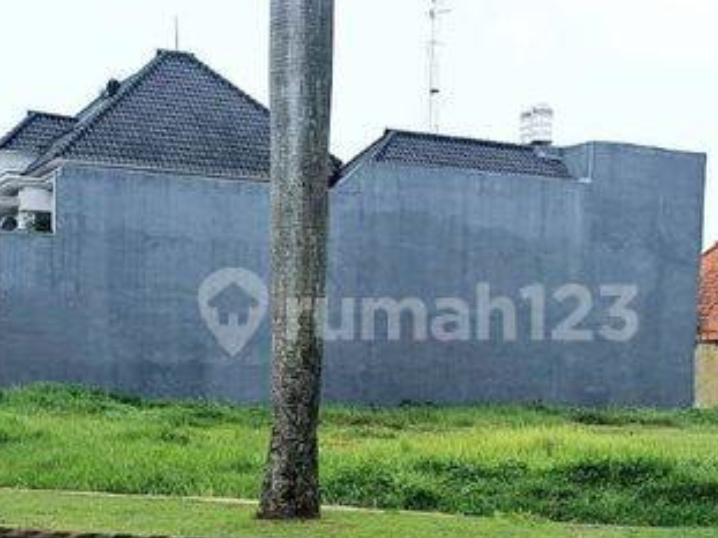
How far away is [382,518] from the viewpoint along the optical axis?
11.5 m

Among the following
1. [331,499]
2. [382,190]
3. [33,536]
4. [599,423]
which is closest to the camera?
[33,536]

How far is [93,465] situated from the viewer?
1478 centimetres

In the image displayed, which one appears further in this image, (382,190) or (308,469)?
(382,190)

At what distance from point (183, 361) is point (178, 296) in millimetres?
1655

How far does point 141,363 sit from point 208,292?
2507 millimetres

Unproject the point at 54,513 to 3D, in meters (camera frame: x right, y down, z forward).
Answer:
(-2.88, 2.32, 11.70)

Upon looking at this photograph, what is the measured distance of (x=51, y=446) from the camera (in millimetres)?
16581

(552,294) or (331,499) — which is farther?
(552,294)

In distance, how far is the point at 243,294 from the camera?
106 feet

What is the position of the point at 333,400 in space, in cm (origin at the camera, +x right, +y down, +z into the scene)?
(-66, 347, 3231)

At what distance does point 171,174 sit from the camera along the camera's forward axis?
104 ft

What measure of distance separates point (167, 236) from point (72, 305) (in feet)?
9.68

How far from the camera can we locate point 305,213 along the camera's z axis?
1140cm

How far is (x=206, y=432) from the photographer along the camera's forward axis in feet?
64.4

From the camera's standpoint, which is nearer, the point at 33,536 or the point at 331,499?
the point at 33,536

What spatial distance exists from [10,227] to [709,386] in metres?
21.2

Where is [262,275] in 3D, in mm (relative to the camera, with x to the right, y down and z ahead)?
(-2547, 190, 32549)

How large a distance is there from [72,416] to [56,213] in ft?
26.8

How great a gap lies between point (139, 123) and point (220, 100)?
312cm

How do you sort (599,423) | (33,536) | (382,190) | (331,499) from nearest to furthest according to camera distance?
1. (33,536)
2. (331,499)
3. (599,423)
4. (382,190)

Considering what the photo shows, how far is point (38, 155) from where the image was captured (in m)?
36.0

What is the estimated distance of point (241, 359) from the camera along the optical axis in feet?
105
